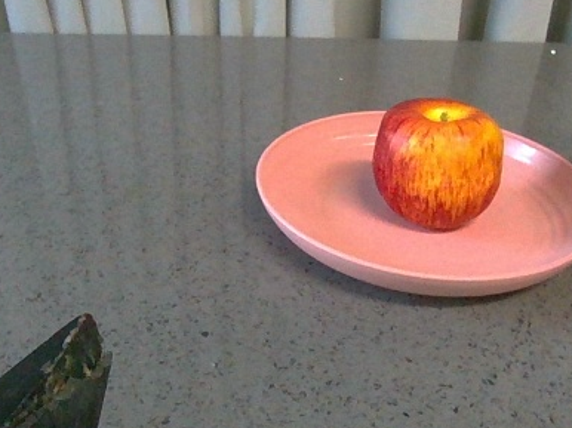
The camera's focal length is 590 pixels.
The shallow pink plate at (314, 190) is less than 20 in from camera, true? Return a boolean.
True
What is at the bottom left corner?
It is a dark, worn, pointed tip that looks like part of the gripper.
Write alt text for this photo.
A red and yellow apple sits on a pink plate on a speckled grey countertop.
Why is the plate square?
It isn't; the plate is round.
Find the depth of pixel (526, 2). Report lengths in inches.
~27.3 in
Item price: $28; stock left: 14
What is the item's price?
The price is $28.
